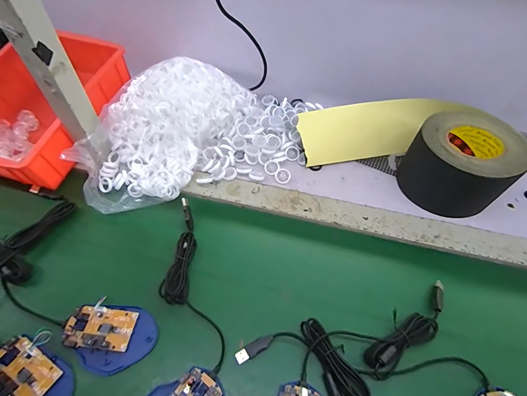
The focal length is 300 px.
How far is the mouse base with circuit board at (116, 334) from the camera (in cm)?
35.4
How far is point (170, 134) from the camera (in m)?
0.467
